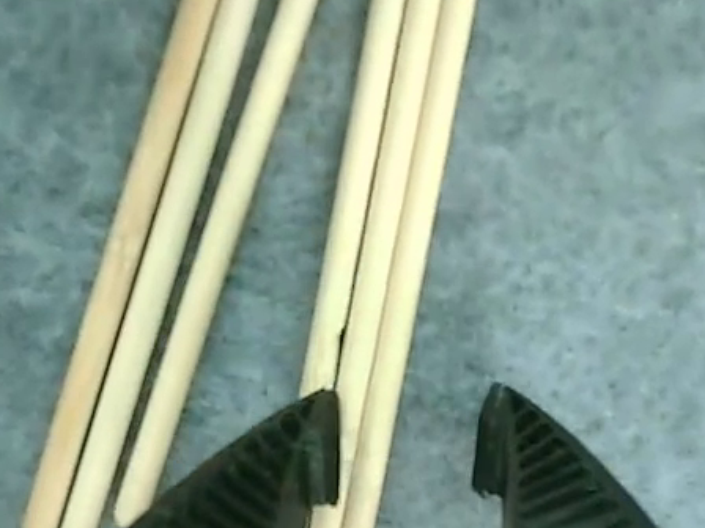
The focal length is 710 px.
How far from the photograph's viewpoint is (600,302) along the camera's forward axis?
0.126 meters

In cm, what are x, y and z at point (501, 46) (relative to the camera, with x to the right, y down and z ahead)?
(2.6, -3.8, 12.4)

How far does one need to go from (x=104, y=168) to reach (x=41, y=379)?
0.128ft

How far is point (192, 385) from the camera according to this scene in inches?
5.05

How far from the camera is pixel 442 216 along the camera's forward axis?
126 millimetres

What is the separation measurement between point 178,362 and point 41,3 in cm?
6.5

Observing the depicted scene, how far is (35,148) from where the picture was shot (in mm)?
127

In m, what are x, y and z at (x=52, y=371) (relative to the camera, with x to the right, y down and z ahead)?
(-0.053, 0.019, 0.129)

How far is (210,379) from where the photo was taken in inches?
5.04

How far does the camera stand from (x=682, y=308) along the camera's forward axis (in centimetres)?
12.6

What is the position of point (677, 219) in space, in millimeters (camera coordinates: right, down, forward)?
(58, -8, 125)

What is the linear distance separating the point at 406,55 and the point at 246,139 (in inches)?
1.22

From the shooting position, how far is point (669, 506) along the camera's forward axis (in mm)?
127

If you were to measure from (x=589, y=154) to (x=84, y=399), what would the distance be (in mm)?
98

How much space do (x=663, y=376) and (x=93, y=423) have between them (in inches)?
4.02

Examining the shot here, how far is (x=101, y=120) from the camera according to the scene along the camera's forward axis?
127mm

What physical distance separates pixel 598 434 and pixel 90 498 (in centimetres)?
9.1

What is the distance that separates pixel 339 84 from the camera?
0.125 meters
